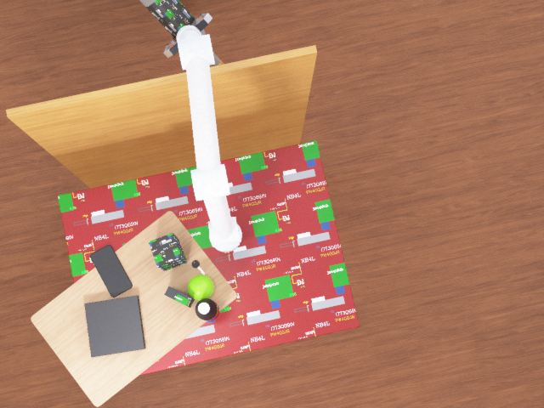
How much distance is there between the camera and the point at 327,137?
3.590 meters

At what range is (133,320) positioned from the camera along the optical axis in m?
2.577

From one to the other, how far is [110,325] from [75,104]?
0.661 meters

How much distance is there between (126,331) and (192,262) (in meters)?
0.275

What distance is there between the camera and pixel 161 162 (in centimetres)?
321.1

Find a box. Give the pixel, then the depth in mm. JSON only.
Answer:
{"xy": [115, 325], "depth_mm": 2575}

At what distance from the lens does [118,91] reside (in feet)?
7.521

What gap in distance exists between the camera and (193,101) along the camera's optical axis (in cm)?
211.2

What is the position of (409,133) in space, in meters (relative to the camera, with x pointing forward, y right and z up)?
(3.595, 0.550, 0.284)

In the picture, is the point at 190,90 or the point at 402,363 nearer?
the point at 190,90

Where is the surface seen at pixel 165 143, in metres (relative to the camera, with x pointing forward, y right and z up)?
(2.930, -0.348, 0.198)

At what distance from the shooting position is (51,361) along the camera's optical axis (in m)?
3.452

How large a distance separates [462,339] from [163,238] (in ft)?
4.969

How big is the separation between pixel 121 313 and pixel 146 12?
1.539 meters

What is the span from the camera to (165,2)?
2327 mm

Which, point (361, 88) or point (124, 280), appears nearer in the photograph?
point (124, 280)

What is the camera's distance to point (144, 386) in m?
3.441

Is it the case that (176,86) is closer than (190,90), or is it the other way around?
(190,90)
